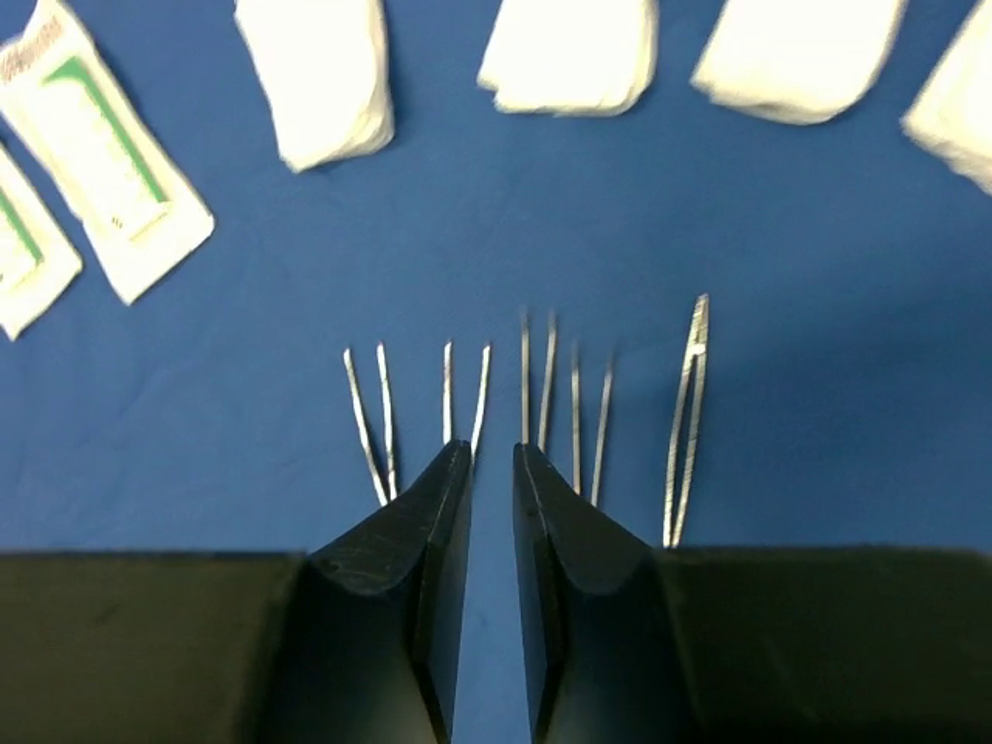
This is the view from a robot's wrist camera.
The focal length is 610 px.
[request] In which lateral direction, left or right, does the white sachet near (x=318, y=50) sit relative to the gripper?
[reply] left
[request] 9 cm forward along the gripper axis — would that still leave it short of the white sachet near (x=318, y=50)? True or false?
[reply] True
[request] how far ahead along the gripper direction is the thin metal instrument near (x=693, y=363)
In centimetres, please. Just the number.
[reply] 6.7
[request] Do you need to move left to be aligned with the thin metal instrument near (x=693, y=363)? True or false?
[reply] False
